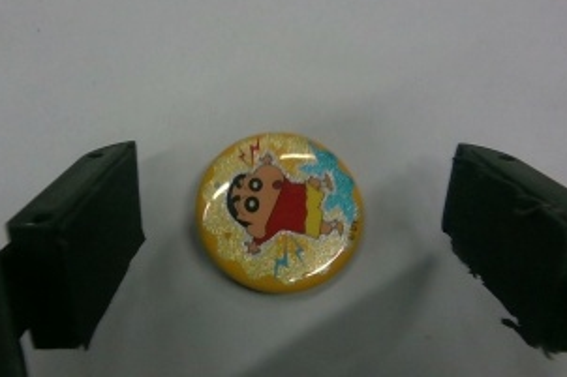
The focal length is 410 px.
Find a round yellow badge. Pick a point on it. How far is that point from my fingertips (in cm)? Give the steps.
Where the fingertips would meet: pixel (290, 179), depth ≈ 11.4 cm
Round yellow badge: pixel (278, 194), depth ≈ 11.1 cm
Forward = object depth - fingertip depth = 11.1 - 11.4 = -0.3 cm
Right of the fingertips ≈ -0.3 cm
Down from the fingertips ≈ 0.4 cm
Distance = √(forward² + right² + down²) = √((-0.3)² + (-0.3)² + 0.4²) = 0.6 cm
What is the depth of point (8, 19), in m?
0.154
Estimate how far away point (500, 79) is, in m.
0.131
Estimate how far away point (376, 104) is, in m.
0.129
